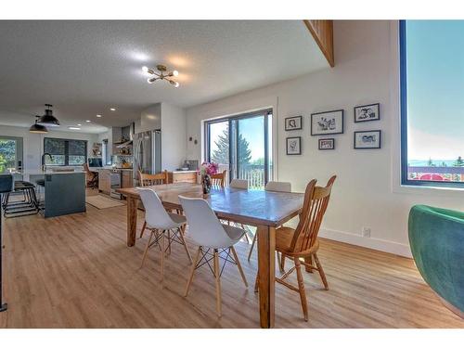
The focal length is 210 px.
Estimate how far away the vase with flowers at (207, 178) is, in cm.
230.3
